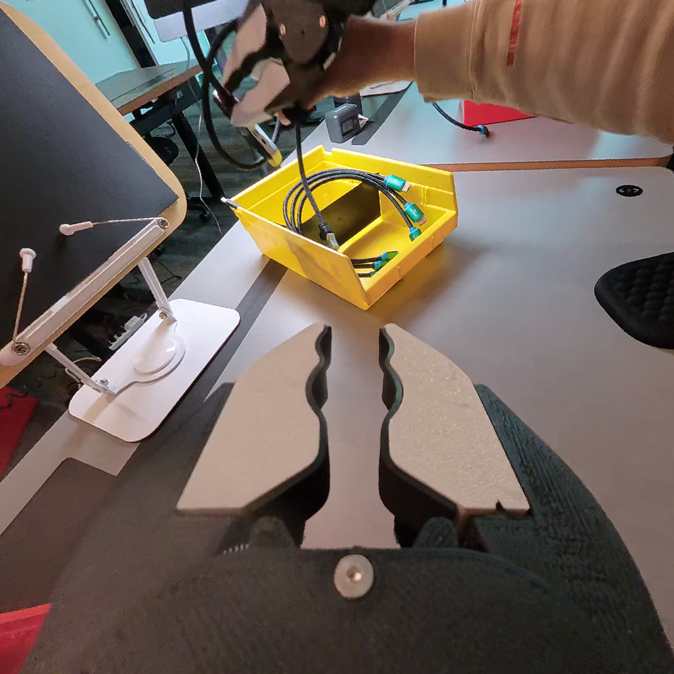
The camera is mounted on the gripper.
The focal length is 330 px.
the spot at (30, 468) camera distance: 16.8 inches
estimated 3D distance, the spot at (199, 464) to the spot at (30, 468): 20.3 inches
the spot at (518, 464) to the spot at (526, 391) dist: 12.4 inches
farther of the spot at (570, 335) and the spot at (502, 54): The spot at (570, 335)
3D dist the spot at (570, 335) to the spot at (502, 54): 11.3 inches
